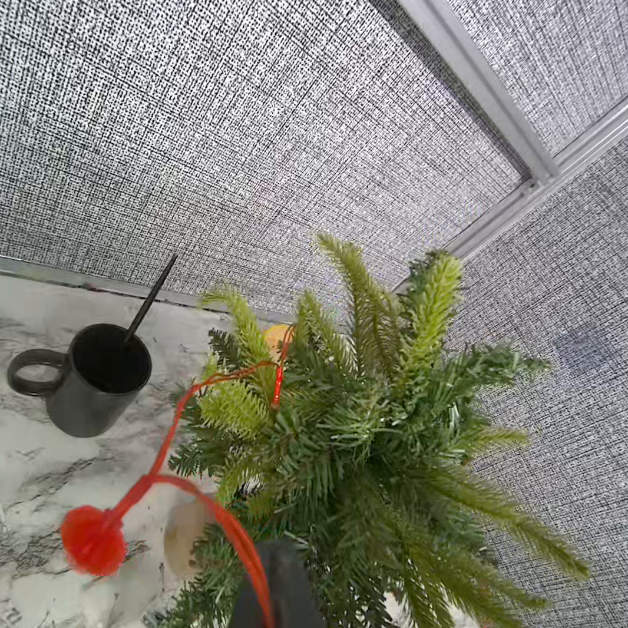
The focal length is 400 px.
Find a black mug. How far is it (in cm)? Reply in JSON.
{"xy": [104, 369], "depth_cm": 44.3}
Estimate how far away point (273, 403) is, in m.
0.247
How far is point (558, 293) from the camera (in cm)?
69.2
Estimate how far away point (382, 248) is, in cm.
76.0
